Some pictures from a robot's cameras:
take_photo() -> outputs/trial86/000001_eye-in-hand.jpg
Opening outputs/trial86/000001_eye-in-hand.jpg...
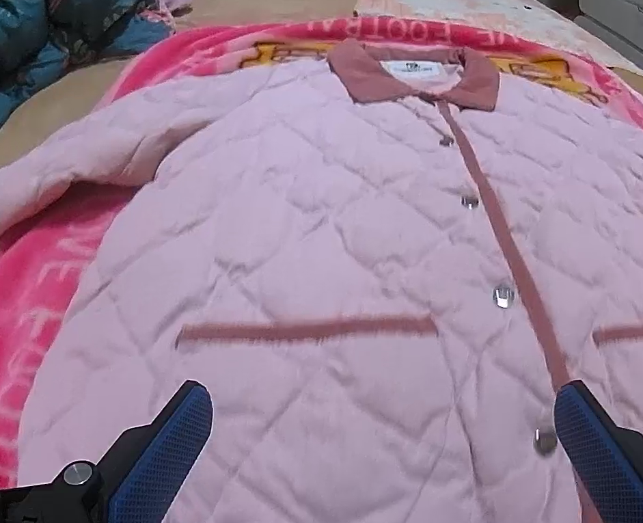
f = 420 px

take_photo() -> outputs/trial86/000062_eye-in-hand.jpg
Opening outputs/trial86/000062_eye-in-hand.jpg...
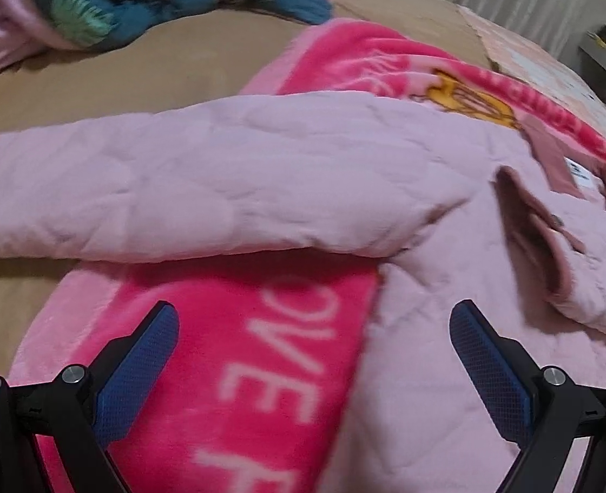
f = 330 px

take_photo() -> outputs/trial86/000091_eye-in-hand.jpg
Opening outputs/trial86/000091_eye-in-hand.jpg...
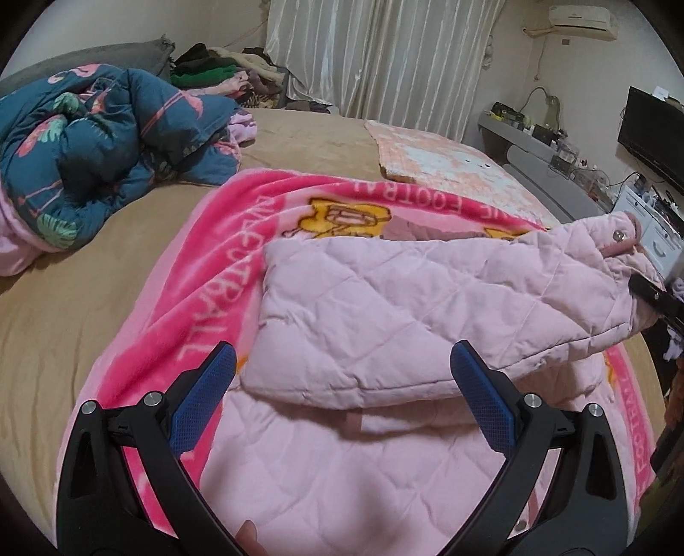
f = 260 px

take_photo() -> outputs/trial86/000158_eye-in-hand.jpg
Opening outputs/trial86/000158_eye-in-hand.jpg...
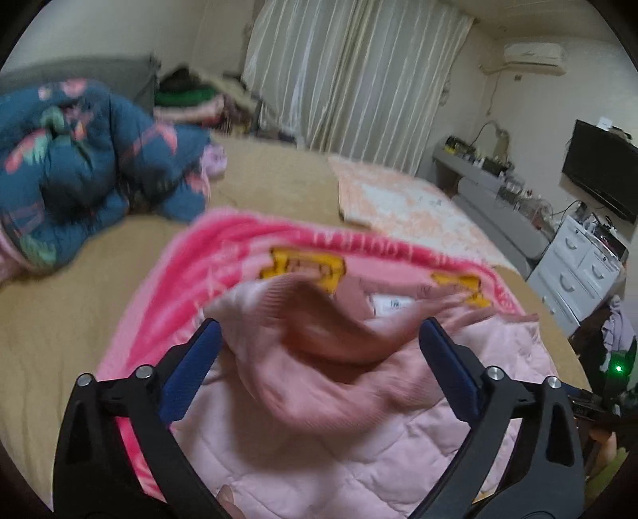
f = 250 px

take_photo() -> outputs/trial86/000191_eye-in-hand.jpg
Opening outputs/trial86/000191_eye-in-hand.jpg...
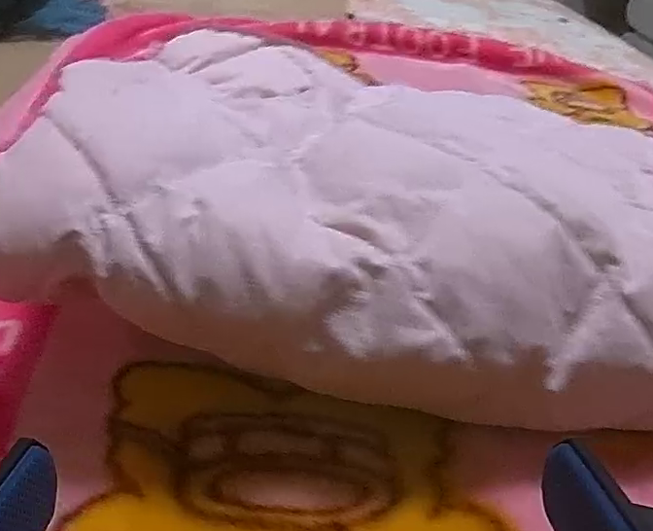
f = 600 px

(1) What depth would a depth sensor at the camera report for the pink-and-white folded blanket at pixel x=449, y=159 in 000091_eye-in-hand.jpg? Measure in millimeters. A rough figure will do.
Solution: 1028 millimeters.
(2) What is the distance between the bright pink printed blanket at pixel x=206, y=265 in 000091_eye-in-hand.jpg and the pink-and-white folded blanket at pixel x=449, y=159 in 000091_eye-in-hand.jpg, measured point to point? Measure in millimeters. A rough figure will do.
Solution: 1082 millimeters.
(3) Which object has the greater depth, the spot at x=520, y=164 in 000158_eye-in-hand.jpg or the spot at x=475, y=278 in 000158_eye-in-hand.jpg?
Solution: The spot at x=520, y=164 in 000158_eye-in-hand.jpg.
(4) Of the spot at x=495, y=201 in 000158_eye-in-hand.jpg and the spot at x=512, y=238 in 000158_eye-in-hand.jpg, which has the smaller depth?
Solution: The spot at x=512, y=238 in 000158_eye-in-hand.jpg.
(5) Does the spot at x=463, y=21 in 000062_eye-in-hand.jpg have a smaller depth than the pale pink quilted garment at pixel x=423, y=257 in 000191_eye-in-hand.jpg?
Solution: No.
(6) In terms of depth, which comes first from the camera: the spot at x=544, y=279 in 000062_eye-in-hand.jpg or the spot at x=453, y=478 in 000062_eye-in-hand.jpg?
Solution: The spot at x=453, y=478 in 000062_eye-in-hand.jpg.
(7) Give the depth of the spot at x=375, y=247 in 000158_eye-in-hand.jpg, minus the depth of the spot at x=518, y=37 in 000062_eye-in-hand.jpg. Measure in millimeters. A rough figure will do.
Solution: -492 millimeters.
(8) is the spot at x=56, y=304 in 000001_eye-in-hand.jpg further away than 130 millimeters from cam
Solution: Yes.
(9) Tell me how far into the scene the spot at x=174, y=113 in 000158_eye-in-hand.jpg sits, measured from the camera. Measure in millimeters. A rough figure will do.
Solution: 1350 millimeters.
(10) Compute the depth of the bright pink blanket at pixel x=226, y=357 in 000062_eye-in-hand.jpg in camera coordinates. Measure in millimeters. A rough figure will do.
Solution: 174 millimeters.
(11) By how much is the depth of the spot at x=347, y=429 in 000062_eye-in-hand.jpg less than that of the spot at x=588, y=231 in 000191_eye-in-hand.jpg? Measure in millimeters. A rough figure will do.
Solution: 95 millimeters.
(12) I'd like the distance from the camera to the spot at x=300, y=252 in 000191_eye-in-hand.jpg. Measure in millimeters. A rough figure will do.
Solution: 206 millimeters.
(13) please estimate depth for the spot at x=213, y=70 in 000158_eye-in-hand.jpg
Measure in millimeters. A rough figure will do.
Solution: 1841 millimeters.
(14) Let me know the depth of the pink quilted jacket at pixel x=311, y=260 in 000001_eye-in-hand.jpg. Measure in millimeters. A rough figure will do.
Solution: 267 millimeters.
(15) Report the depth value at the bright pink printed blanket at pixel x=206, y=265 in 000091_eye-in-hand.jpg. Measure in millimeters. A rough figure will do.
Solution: 342 millimeters.
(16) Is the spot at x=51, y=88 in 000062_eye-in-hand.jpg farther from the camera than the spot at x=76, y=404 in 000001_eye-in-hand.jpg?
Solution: Yes.
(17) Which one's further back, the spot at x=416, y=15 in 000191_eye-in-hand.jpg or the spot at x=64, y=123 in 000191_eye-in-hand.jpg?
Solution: The spot at x=416, y=15 in 000191_eye-in-hand.jpg.
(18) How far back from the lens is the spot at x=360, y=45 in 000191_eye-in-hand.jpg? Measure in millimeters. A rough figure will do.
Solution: 795 millimeters.
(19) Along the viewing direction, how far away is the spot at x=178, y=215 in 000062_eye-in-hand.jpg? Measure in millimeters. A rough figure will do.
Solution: 174 millimeters.
